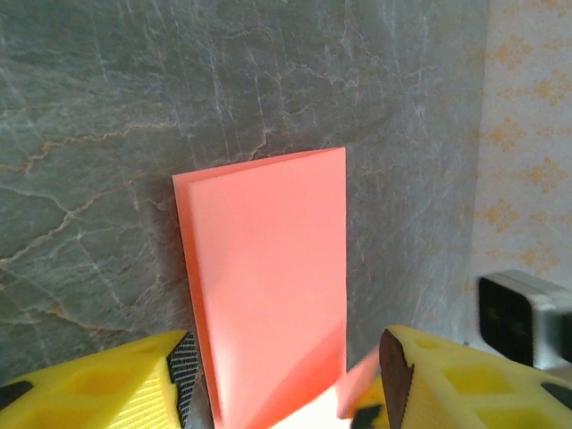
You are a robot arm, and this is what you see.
What translation of the gripper, in its own frame, lands the fingertips on the paper at pixel [263, 222]? Answer in a sentence.
Move 0.3 in to the left, 0.6 in up and 1.6 in forward.
